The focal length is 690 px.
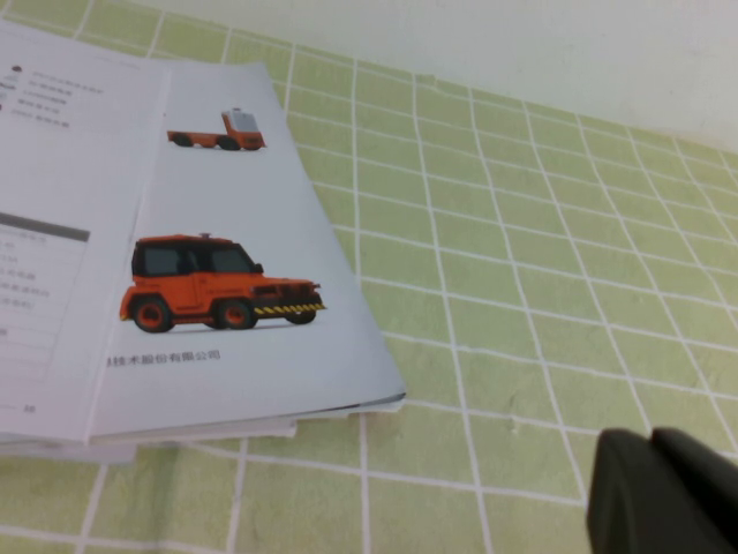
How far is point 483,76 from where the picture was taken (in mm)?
523

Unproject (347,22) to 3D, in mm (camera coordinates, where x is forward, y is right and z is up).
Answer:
(480, -8, 182)

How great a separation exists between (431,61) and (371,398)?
315mm

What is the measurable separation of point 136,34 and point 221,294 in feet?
0.716

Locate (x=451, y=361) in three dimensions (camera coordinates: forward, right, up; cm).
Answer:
(31.5, 4.2, -3.5)

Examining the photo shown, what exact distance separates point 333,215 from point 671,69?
0.332 metres

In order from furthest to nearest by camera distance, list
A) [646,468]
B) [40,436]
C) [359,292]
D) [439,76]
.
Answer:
[439,76] → [359,292] → [40,436] → [646,468]

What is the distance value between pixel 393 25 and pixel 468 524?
35.3 cm

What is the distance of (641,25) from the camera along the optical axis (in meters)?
0.507

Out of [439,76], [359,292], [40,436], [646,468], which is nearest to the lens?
[646,468]

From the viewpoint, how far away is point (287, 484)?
24.6 cm

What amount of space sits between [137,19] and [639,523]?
438mm

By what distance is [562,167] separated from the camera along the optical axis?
48.3 cm

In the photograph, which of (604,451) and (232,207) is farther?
(232,207)

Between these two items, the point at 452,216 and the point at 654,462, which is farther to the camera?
the point at 452,216

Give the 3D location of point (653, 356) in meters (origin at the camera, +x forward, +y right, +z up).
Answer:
(0.365, 0.154, -0.037)

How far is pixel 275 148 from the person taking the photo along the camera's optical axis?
0.385m

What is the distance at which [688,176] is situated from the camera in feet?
1.769

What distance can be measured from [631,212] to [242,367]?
12.34 inches

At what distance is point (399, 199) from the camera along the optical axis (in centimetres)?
39.4

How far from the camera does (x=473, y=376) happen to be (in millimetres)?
312

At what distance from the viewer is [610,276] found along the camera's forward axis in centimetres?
40.7

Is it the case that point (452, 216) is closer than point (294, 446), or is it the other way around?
point (294, 446)
